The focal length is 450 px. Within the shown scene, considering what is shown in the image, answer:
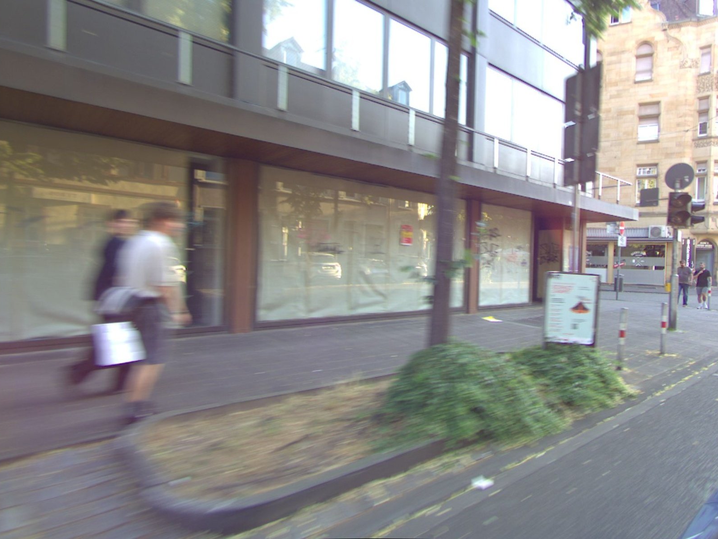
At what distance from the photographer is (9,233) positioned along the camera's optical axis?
557 cm

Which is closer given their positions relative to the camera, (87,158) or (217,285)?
(87,158)

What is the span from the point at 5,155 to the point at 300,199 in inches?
161

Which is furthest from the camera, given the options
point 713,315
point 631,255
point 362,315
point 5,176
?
point 631,255

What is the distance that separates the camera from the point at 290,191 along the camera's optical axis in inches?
311

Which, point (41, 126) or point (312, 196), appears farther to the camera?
point (312, 196)

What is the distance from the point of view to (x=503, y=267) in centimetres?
1192

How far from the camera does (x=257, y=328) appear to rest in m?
7.53

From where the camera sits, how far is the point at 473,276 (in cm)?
1101

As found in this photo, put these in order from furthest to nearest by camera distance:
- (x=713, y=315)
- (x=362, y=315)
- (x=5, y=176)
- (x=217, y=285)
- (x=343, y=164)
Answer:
1. (x=713, y=315)
2. (x=362, y=315)
3. (x=343, y=164)
4. (x=217, y=285)
5. (x=5, y=176)

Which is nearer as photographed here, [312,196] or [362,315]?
[312,196]

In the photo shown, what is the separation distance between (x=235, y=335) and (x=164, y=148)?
2.88m

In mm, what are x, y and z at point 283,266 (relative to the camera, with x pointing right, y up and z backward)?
(-1319, 56, -7902)

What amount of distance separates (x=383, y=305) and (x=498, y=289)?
4.06m

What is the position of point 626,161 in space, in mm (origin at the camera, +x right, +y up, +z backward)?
(17369, 6719, -28243)

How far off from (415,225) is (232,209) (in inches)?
166

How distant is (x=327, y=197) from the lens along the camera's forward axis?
8.39 metres

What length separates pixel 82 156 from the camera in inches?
236

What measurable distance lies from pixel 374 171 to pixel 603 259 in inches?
1037

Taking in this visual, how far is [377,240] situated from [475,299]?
345 cm

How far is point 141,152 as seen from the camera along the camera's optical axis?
6407 mm

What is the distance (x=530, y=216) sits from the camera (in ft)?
41.6

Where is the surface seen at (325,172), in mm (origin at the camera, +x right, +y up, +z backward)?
(-619, 1746, -8318)
